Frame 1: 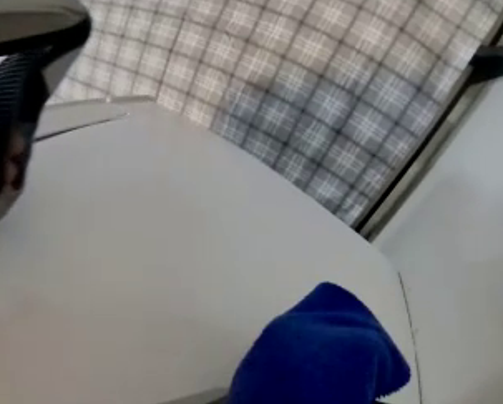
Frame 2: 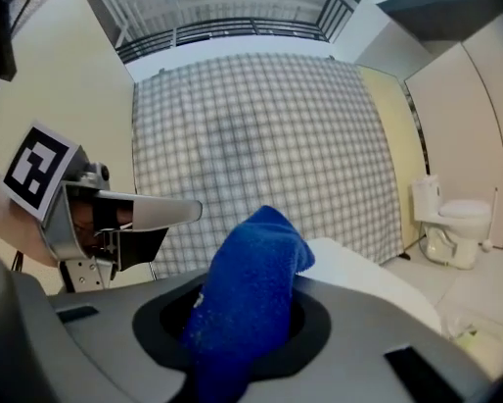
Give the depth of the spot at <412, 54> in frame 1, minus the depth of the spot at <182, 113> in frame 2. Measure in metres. -0.355 m
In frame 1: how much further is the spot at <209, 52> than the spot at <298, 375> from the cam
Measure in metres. ~0.462 m
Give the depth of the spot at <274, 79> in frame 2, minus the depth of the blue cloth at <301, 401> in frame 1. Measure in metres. 0.708 m
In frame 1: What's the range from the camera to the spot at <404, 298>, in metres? ~0.282 m
